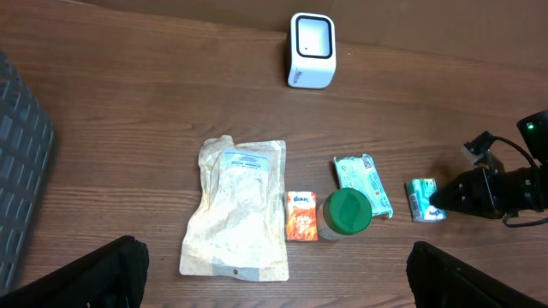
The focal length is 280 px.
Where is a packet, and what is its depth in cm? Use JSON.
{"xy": [301, 229], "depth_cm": 43.0}
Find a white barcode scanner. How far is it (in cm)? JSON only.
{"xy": [311, 37], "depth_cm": 52.8}
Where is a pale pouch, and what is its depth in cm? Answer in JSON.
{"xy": [235, 240], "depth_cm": 40.5}
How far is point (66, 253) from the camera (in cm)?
37.9
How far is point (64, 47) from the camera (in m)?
0.504
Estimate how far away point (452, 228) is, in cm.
51.3
